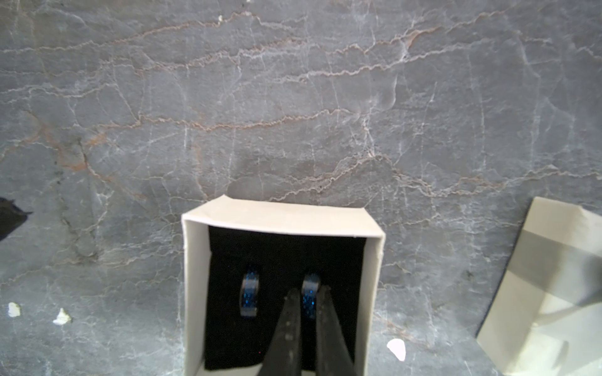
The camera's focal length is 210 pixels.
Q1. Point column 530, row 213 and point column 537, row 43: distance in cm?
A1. Roughly 7.2 cm.

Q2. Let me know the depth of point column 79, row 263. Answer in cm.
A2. Roughly 11.7 cm.

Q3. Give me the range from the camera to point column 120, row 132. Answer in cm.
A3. Roughly 10.9 cm.

